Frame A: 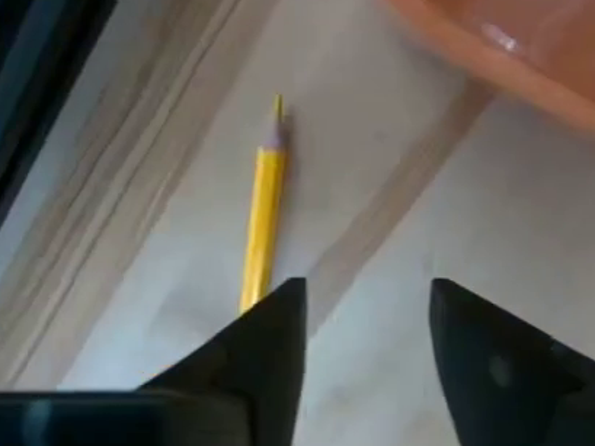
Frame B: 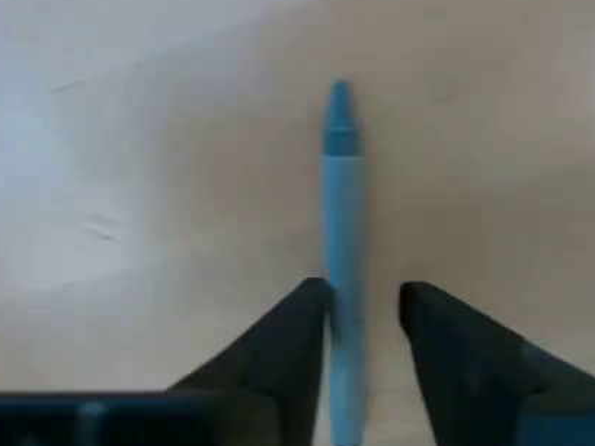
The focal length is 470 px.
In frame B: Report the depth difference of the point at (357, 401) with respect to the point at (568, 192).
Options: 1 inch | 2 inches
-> 1 inch
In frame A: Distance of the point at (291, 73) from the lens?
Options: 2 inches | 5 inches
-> 5 inches
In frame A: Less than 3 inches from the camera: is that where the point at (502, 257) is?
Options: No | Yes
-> No
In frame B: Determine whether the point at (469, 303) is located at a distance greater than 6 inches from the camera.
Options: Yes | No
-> No
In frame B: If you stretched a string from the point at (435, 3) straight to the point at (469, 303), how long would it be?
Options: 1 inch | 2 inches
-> 2 inches
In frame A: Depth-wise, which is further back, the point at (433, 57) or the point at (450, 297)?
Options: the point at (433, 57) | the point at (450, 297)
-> the point at (433, 57)
